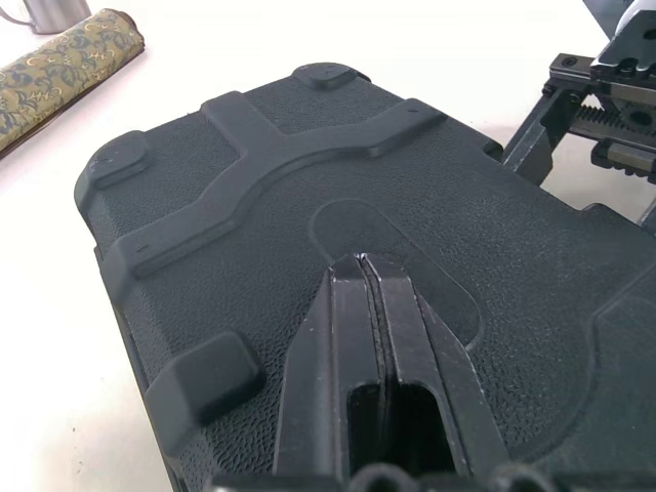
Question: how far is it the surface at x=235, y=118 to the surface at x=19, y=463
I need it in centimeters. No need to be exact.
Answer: Approximately 14 centimeters.

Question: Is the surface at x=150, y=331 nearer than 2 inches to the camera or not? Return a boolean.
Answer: false

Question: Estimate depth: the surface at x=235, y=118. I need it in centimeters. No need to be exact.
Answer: It's roughly 16 centimeters from the lens.

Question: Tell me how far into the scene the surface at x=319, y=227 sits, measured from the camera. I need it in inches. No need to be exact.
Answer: Looks like 5 inches.

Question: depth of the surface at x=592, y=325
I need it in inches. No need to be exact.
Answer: Maybe 4 inches.

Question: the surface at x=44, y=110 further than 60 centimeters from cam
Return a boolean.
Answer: false

